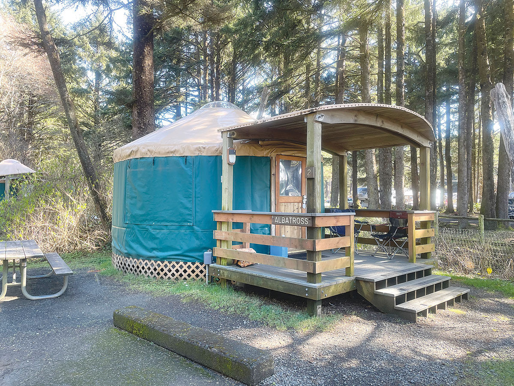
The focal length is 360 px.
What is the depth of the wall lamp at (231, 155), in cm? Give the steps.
Endpoints: (231, 147), (231, 165)
Physical span ≈ 25.7 cm
Apparent span = 165 - 147 = 18 px
Depth = focal length · physical span / apparent span = 360 · 25.7 / 18 = 514.0 cm
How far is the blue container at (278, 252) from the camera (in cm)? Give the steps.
Endpoints: (269, 250), (287, 252)
Physical span ≈ 28.2 cm
Apparent span = √((287 - 269)² + (252 - 250)²) = 18 px
Depth = focal length · physical span / apparent span = 360 · 28.2 / 18 = 564.0 cm
